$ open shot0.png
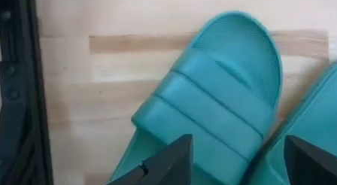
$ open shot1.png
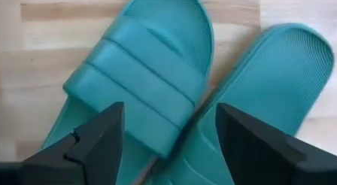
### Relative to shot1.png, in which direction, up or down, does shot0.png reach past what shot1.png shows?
up

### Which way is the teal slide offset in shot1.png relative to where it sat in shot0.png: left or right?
left

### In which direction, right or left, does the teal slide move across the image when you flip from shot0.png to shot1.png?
left

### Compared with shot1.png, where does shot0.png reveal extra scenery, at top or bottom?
top

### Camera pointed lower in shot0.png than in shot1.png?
no

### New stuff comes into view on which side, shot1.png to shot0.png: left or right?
left

